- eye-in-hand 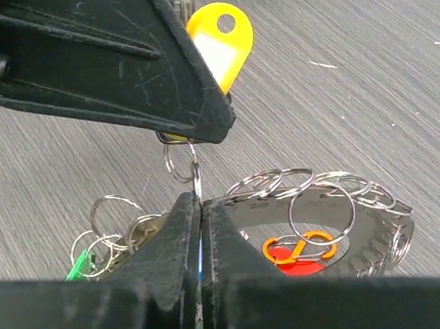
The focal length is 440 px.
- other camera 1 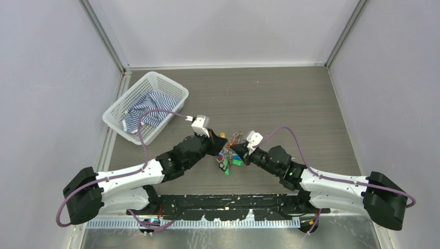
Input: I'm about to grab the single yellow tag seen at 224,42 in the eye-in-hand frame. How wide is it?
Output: 18 mm
